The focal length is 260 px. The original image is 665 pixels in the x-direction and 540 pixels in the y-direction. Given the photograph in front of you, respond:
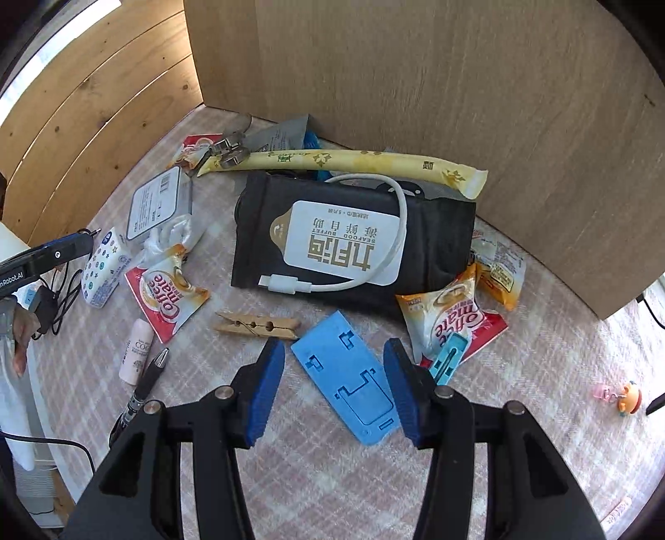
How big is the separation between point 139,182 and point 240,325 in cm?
27.9

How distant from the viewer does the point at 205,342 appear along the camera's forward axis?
16.2cm

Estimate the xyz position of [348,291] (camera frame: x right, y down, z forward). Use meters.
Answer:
(0.009, 0.008, 0.145)

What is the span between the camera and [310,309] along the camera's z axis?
0.160 meters

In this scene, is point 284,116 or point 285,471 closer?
point 285,471

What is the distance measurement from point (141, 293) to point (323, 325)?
14.7 cm

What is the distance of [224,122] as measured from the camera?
26.6 centimetres

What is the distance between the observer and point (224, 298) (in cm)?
17.2

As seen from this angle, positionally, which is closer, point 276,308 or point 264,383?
point 264,383

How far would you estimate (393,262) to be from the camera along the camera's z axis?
0.138 m

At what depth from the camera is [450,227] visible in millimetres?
130

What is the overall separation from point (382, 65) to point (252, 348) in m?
0.208

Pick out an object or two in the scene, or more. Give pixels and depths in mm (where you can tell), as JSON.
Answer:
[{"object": "white cable", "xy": [352, 284]}, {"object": "wooden board", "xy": [416, 74], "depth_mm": 117}, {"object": "pink tube", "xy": [135, 351], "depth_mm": 149}]

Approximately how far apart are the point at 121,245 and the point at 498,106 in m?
0.319

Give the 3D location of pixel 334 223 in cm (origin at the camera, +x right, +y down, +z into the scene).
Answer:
(0.1, -3.0, 14.4)

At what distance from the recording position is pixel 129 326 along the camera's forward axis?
6.94 inches

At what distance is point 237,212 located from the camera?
187 mm

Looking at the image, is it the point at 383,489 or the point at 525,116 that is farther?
the point at 383,489
